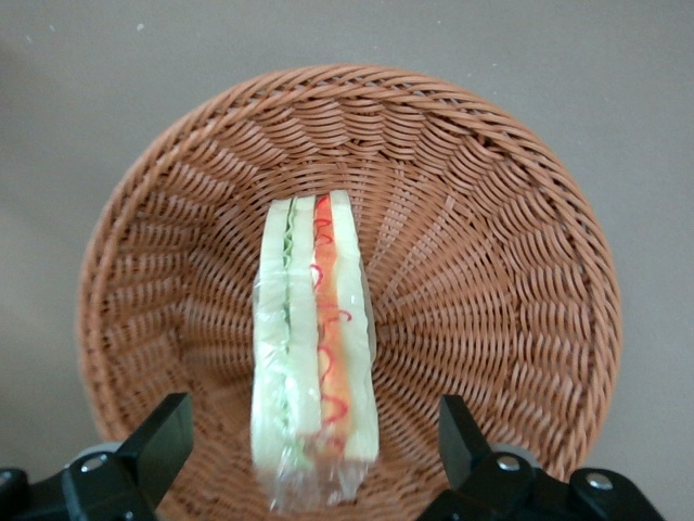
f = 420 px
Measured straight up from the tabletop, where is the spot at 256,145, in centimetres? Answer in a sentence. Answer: It's 3.3 cm up.
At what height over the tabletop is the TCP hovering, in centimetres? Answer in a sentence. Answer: The drop is 11.9 cm.
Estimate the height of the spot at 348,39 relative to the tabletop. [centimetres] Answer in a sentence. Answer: It's 0.0 cm up.
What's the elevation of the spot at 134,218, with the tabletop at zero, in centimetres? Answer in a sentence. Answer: Its height is 5.1 cm.
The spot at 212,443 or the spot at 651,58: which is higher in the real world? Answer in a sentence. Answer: The spot at 212,443 is higher.
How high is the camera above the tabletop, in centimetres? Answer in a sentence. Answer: It's 27.4 cm up.
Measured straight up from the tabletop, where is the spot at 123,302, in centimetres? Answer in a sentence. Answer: It's 4.3 cm up.
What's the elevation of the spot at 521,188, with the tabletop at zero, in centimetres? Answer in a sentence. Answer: It's 4.0 cm up.
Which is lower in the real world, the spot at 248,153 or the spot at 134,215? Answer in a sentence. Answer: It's the spot at 248,153.
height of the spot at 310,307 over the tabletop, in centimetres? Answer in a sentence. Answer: It's 9.3 cm up.
